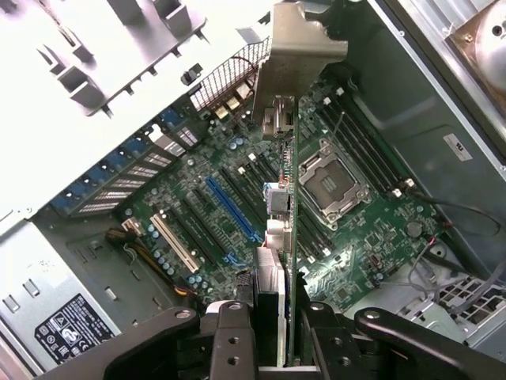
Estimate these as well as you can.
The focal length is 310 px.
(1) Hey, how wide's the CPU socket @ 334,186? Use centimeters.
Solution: I'd say 7 cm.
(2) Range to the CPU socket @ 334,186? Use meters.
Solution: 0.40 m, roughly.
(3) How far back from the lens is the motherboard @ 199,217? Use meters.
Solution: Somewhere near 0.39 m.
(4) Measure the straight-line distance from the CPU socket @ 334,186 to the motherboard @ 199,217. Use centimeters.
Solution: Somewhere around 17 cm.
